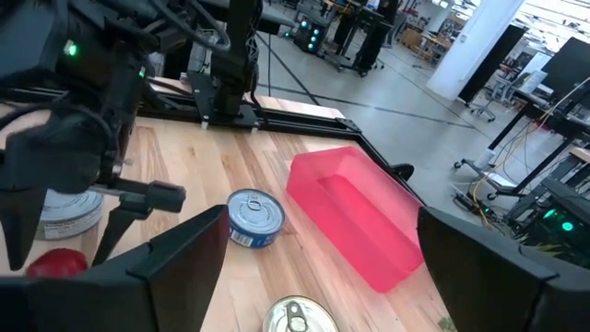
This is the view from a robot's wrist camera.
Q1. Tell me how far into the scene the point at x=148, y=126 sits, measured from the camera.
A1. 52.6 centimetres.

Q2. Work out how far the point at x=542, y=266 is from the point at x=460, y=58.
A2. 636.9 centimetres.

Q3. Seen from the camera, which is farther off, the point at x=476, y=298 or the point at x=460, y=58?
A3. The point at x=460, y=58.

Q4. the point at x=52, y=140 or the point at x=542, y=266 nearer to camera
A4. The point at x=542, y=266.

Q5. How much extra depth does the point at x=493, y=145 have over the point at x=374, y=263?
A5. 300.2 centimetres.

